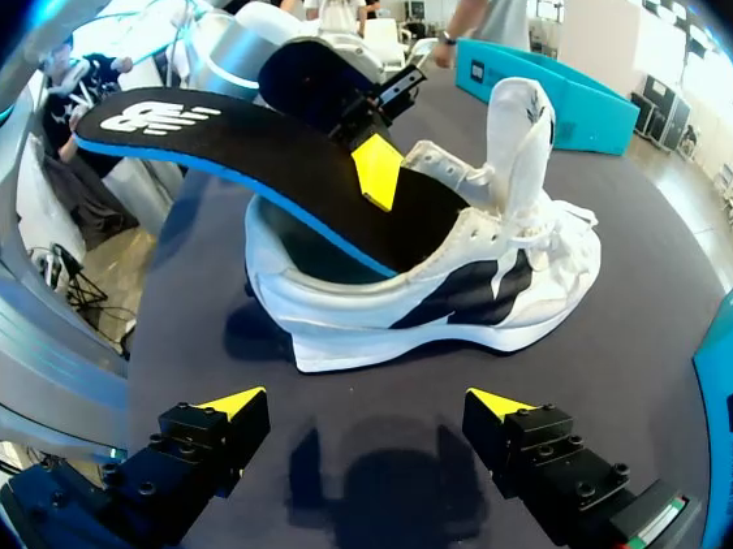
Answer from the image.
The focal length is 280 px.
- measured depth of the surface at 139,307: 25 centimetres
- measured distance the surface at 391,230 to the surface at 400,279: 3 centimetres
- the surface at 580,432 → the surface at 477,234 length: 18 centimetres
